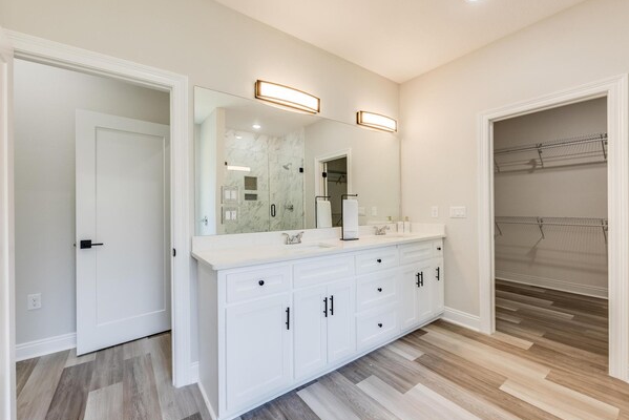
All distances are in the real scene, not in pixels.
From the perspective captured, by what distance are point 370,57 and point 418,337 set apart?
264 cm

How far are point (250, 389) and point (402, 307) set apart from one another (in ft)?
4.56

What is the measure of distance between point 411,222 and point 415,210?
0.14m

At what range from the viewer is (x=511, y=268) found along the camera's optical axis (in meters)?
4.07

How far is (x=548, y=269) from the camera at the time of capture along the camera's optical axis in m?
3.70

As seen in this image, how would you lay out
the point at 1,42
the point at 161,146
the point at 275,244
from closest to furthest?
1. the point at 1,42
2. the point at 275,244
3. the point at 161,146

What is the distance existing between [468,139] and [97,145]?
10.7ft

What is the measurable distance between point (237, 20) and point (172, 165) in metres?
1.19

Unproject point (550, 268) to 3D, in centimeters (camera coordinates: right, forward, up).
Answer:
(316, 368, -77)

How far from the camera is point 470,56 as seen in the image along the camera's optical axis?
2575 millimetres

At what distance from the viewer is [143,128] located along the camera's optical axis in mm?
2492

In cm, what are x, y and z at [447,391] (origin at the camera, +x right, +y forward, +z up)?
(84, 175, -113)

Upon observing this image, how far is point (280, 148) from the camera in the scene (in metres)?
2.33

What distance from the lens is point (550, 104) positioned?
2.11 m

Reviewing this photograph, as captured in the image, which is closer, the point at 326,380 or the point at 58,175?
the point at 326,380

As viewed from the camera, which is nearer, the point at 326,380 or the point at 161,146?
the point at 326,380

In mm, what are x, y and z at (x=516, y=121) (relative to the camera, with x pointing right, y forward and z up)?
(2868, 3890, 1265)

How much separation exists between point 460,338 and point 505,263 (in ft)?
7.67

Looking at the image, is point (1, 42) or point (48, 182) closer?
point (1, 42)

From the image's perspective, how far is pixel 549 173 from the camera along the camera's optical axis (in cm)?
365

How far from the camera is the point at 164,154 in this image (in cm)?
264

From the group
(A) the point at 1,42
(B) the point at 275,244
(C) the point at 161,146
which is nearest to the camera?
(A) the point at 1,42

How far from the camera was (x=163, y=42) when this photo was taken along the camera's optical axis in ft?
5.81
